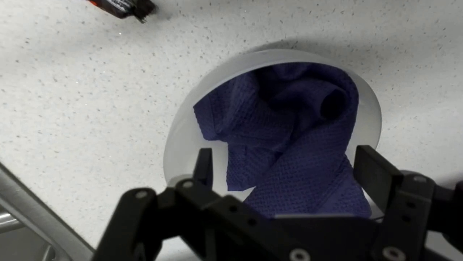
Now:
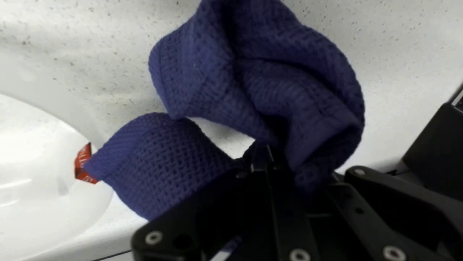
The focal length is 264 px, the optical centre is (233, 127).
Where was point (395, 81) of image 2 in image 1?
out of view
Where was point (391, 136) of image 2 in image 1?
out of view
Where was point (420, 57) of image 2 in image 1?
out of view
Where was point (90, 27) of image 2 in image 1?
[337, 27]
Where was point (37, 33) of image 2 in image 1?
[302, 39]
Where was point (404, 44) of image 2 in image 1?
out of view
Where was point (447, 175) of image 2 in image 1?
out of view
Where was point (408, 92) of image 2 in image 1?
out of view
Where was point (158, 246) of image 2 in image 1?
on the gripper
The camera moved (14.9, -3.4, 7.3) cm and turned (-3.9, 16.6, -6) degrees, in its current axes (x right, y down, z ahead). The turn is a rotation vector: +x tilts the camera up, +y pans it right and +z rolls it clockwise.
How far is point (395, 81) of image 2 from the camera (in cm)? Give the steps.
Same point in image 1: out of view, so can't triangulate
Depth by eye ≈ 38.1 cm
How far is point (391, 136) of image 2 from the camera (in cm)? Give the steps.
Same point in image 1: out of view, so can't triangulate
Depth by eye ≈ 49.0 cm
